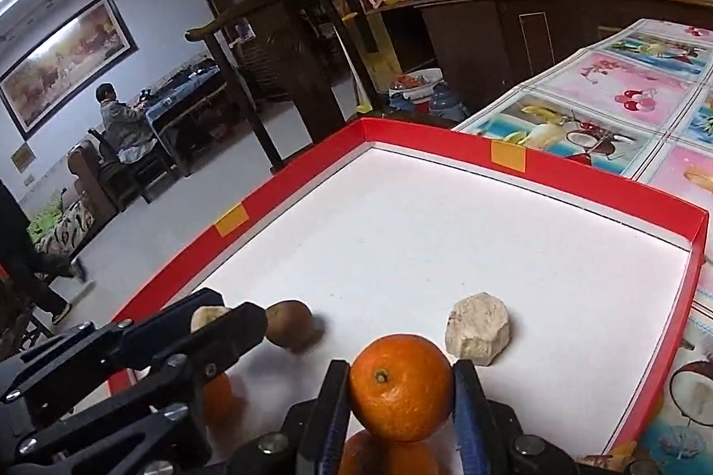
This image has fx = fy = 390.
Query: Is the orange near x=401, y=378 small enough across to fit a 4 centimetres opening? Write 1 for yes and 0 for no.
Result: 1
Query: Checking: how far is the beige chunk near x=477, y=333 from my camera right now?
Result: 14 centimetres.
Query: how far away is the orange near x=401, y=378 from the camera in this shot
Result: 10 centimetres or so.
